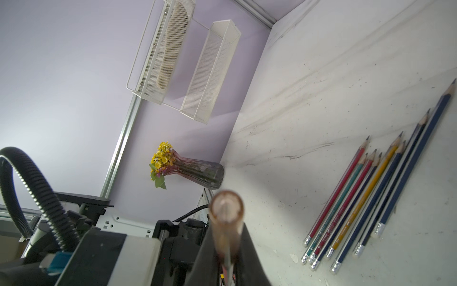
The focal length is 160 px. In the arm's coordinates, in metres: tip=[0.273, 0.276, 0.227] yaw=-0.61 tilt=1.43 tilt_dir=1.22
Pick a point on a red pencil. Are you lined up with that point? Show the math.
Red pencil: pixel (360, 151)
Spot straight below the gripper: (404, 273)
Offset right in the picture ≈ 0.036 m, ignoring height (the point only appears left of the landing spot because of the viewpoint)
Offset up in the picture ≈ 0.129 m
Picture right, in the arm's axes = (cos(yaw), sin(yaw)) = (cos(-0.61), sin(-0.61)) = (0.820, -0.573)
Picture up, in the arm's axes = (-sin(yaw), cos(yaw)) = (0.573, 0.820)
Move = offset right × picture right + offset up × picture up = 0.036 × (0.820, -0.573) + 0.129 × (0.573, 0.820) = (0.103, 0.085) m
Goal = tip + move = (0.273, 0.276) + (0.103, 0.085) = (0.376, 0.361) m
Distance to move = √(0.103² + 0.085²) = 0.134 m
Lined up (within 0.02 m)? 0.134 ≥ 0.02, so no
